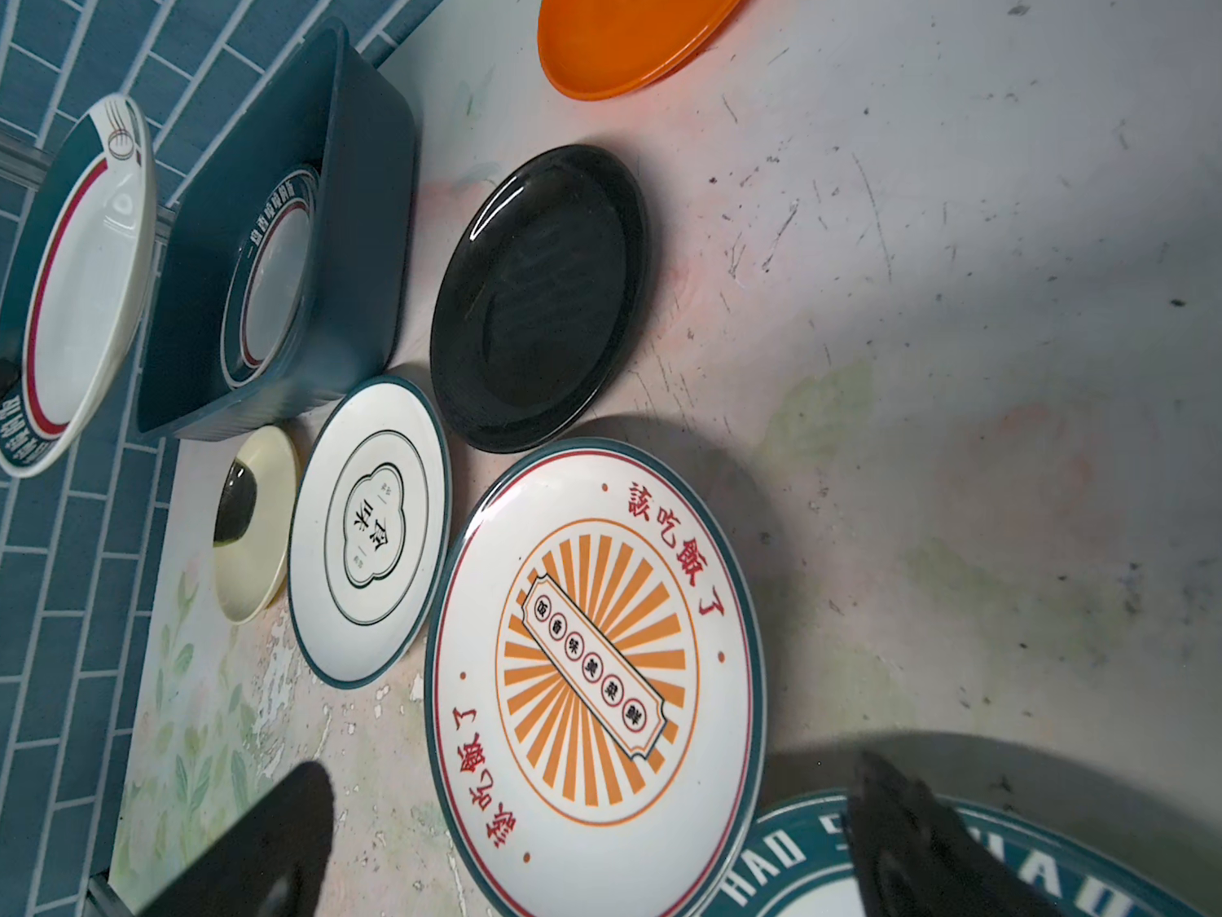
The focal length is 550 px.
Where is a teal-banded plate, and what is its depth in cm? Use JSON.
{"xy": [74, 296], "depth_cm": 29.7}
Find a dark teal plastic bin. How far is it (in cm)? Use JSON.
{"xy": [335, 106], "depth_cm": 34.5}
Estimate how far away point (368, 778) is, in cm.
32.8
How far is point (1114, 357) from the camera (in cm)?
15.1
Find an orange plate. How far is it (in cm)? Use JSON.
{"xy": [628, 14], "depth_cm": 29.1}
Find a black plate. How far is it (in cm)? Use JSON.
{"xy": [547, 272], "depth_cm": 29.4}
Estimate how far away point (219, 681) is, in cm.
48.4
